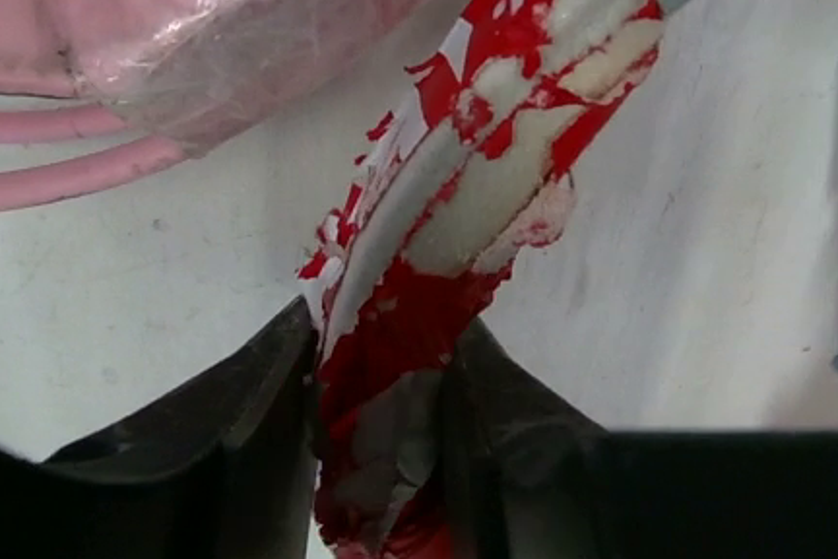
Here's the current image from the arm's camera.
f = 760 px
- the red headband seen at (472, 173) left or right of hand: Right
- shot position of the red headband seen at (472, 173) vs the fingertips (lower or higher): Higher
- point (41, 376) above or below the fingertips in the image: Below
